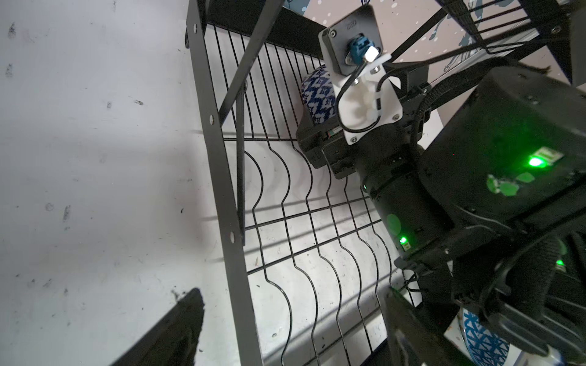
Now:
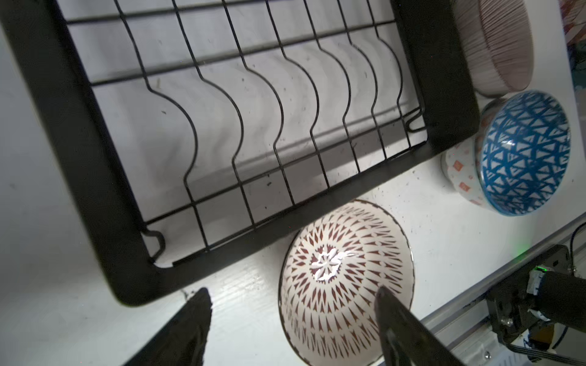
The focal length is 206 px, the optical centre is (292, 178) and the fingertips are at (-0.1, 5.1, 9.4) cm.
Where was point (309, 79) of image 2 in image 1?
[352, 258]
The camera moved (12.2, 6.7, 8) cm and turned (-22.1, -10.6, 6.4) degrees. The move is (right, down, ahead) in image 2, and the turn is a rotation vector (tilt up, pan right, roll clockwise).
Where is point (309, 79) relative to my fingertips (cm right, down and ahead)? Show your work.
In image 1: (352, 258)
Lens distortion: small, but non-square pixels can throw off triangulation
Estimated depth ≈ 18.8 cm
Right of the camera ≈ 1.5 cm
Down from the camera ≈ -8.5 cm
From the fingertips = (right, down, depth) - fingertips = (1.5, -8.5, 18.8) - (-0.1, 5.1, 9.4) = (1.6, -13.6, 9.4) cm
Between the fingers? no
